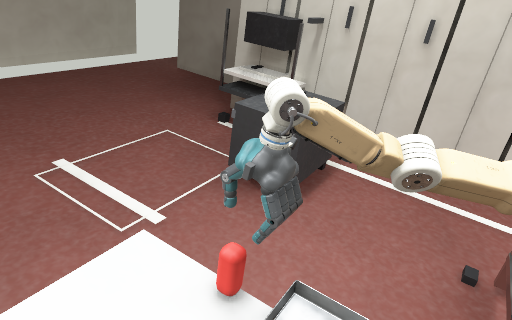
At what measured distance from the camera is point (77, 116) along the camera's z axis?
152.02 inches

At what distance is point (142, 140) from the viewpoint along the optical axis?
139.86 inches

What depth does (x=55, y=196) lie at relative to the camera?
2.563 m

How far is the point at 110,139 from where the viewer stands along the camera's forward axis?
347.9cm

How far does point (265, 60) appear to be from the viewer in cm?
413.3

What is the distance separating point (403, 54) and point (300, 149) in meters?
1.513

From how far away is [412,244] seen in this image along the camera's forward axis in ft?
8.593

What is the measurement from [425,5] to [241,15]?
1.940 meters

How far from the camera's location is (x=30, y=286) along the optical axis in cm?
186.0

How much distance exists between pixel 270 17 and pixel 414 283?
8.894ft

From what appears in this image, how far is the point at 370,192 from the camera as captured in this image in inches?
127.08

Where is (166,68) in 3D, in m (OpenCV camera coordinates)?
(-1.529, -1.563, 6.155)

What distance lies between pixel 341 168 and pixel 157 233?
196.2 centimetres

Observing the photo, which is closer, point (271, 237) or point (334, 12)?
point (271, 237)

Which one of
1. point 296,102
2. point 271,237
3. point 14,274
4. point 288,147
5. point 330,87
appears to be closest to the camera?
point 296,102

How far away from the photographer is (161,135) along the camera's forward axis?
371.5cm

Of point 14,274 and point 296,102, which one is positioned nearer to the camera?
point 296,102

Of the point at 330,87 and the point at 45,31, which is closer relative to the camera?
the point at 330,87

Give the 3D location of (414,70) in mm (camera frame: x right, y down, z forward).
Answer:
(1464, -827, 3327)

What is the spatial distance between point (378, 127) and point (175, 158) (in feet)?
6.715

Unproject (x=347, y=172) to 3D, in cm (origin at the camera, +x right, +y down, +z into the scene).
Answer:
(89.5, 12.2, 352.5)

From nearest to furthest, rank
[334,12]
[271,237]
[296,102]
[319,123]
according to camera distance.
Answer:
[296,102], [319,123], [271,237], [334,12]

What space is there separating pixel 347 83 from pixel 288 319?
319.5 centimetres
